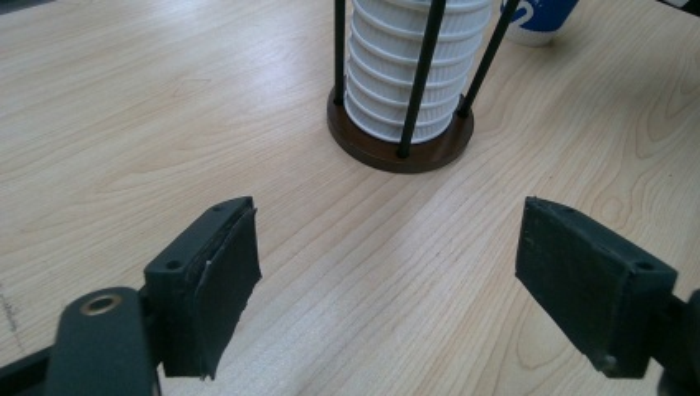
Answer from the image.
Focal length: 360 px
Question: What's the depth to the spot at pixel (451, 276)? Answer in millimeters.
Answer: 199 mm.

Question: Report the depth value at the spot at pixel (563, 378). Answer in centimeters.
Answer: 17 cm.

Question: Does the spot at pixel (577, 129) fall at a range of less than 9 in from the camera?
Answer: No.

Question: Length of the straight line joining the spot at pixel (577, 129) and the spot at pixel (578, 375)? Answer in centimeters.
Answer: 19 cm.

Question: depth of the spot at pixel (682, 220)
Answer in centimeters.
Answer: 23 cm.

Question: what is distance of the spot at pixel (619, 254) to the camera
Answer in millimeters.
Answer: 68 mm.

